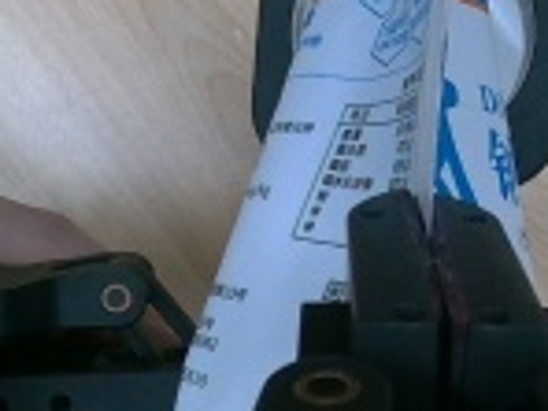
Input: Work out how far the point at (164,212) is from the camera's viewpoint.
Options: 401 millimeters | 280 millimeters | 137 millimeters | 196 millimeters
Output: 280 millimeters
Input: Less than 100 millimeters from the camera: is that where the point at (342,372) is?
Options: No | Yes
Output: Yes
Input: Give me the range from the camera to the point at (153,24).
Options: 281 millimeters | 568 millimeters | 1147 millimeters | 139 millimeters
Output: 281 millimeters
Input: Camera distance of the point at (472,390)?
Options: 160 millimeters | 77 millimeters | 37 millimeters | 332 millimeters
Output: 77 millimeters
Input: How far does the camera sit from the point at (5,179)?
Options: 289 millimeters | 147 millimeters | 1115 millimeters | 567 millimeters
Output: 289 millimeters
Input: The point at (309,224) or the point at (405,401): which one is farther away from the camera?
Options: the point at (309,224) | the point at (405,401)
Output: the point at (309,224)
